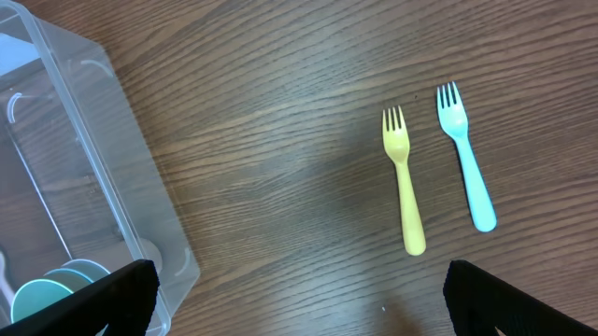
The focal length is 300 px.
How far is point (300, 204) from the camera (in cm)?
33.9
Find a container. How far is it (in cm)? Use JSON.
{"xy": [86, 204], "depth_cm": 37.1}
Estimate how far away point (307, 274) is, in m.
0.351
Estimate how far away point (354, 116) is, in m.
0.318
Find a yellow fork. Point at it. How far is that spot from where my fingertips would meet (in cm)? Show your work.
Where the fingertips would meet: at (295, 278), depth ≈ 9.5 cm
Yellow fork: at (395, 136), depth ≈ 30.9 cm
Forward = object depth - fingertip depth = 30.9 - 9.5 = 21.4 cm
Right of the fingertips ≈ 10.2 cm
Down from the fingertips ≈ -6.5 cm
Straight-line distance = sqrt(forward^2 + right^2 + down^2) = sqrt(21.4^2 + 10.2^2 + (-6.5)^2) = 24.6 cm
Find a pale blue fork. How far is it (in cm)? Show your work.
Position in the image: (451, 110)
Edges: (443, 85), (486, 231)
Size in the image = sqrt((486 - 443)^2 + (231 - 85)^2) = 152 px
Physical size ≈ 15.7 cm
Distance from the camera = focal length * physical size / size in the image = 300 * 15.7 / 152 = 31.0 cm
